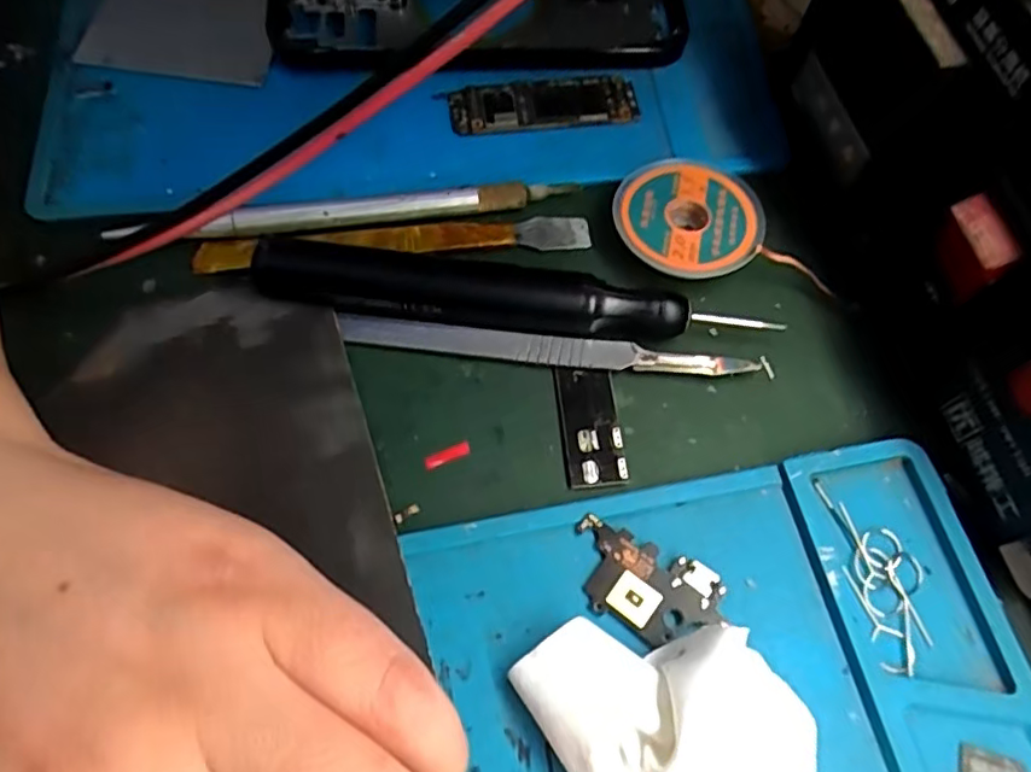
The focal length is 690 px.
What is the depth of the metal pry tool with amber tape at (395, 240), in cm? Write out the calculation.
Opposite edges: (194, 255), (589, 230)
True span ≈ 11.9 cm
Apparent span = √((589 − 194)² + (255 − 230)²) = 396 px
Depth = focal length × true span / apparent span = 690 × 11.9 / 396 = 20.7 cm
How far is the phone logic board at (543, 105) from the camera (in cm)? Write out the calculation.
Opposite edges: (448, 112), (636, 96)
True span ≈ 6.3 cm
Apparent span = √((636 − 448)² + (112 − 96)²) = 189 px
Depth = focal length × true span / apparent span = 690 × 6.3 / 189 = 23.0 cm
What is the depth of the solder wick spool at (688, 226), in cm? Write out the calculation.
Opposite edges: (612, 219), (765, 219)
True span ≈ 4.7 cm
Apparent span = 765 − 612 = 153 px
Depth = focal length × true span / apparent span = 690 × 4.7 / 153 = 21.2 cm
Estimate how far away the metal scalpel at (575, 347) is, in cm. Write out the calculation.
Opposite edges: (339, 329), (760, 370)
True span ≈ 12.2 cm
Apparent span = √((760 − 339)² + (370 − 329)²) = 423 px
Depth = focal length × true span / apparent span = 690 × 12.2 / 423 = 19.9 cm
